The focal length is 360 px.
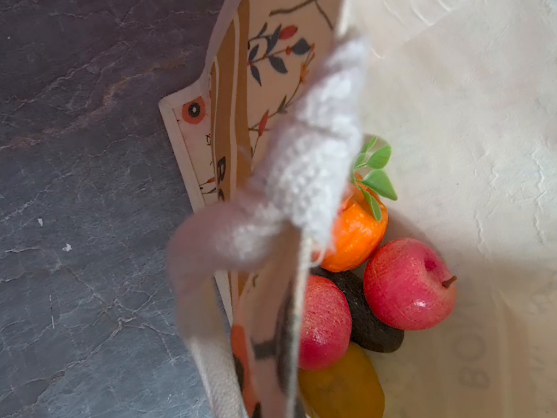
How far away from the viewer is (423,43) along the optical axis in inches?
9.97

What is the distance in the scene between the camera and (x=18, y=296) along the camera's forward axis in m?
0.287

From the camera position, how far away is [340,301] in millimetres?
251

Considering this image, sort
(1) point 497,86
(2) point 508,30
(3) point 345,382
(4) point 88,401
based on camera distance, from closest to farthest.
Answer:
1. (2) point 508,30
2. (1) point 497,86
3. (3) point 345,382
4. (4) point 88,401

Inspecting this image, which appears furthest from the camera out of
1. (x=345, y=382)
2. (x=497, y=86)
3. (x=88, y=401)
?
(x=88, y=401)

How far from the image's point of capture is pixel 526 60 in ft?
0.732

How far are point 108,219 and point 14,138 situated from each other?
0.098m

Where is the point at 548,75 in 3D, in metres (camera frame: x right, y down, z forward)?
(0.164, -0.076, 0.221)

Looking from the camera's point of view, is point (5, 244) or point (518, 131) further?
point (5, 244)

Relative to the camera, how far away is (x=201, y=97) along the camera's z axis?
0.334 meters

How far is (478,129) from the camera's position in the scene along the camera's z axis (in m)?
0.258

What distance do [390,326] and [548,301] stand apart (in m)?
0.108

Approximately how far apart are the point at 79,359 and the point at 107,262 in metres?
0.075

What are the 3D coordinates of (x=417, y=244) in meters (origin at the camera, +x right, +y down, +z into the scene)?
(0.101, 0.024, 0.260)

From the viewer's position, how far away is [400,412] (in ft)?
0.922

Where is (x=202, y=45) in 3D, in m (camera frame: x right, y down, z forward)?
(-0.072, -0.145, 0.343)

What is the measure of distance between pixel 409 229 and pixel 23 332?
1.039ft

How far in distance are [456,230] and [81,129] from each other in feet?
1.040

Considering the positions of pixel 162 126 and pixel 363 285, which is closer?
pixel 363 285

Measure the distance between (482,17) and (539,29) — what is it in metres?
0.031

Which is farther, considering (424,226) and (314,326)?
(424,226)

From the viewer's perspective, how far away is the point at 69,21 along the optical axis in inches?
12.59

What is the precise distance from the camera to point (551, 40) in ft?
0.668
